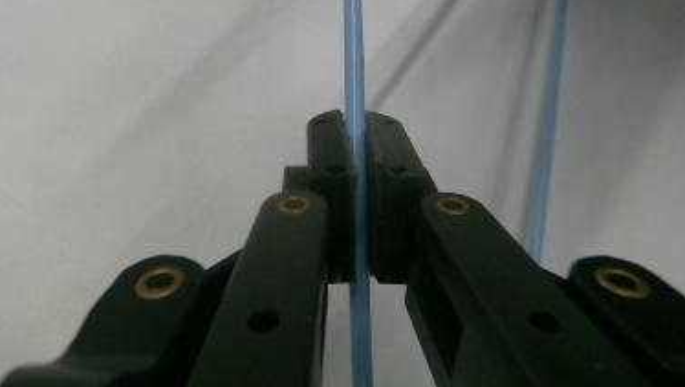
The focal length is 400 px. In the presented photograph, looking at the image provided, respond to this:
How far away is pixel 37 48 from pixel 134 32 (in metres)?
0.04

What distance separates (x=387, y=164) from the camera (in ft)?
0.29

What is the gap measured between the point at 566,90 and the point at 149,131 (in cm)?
17.8

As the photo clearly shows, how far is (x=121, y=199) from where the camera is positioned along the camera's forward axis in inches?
5.67

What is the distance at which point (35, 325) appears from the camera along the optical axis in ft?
0.42

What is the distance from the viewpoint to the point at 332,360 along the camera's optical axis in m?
0.14

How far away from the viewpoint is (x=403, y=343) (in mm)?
139

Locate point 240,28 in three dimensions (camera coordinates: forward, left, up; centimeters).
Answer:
(17.1, 4.5, 7.3)

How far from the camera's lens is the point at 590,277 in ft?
0.21

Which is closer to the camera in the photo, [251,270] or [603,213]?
[251,270]

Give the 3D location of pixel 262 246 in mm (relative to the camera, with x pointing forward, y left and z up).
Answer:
(67, 14, -9)

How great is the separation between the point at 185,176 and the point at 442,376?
116mm

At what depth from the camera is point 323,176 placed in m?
0.09

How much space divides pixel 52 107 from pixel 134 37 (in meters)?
0.04

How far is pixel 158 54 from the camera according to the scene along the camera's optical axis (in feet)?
0.54

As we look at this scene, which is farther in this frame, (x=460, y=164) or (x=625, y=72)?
(x=625, y=72)

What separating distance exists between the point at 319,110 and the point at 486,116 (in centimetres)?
7.0

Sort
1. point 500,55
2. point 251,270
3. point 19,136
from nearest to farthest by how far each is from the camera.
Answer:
1. point 251,270
2. point 19,136
3. point 500,55

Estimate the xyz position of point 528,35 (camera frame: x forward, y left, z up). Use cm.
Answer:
(18.3, -8.5, 7.3)

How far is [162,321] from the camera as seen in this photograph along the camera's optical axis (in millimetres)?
54

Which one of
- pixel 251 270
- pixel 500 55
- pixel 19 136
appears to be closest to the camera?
pixel 251 270

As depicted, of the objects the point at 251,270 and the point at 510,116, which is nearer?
the point at 251,270
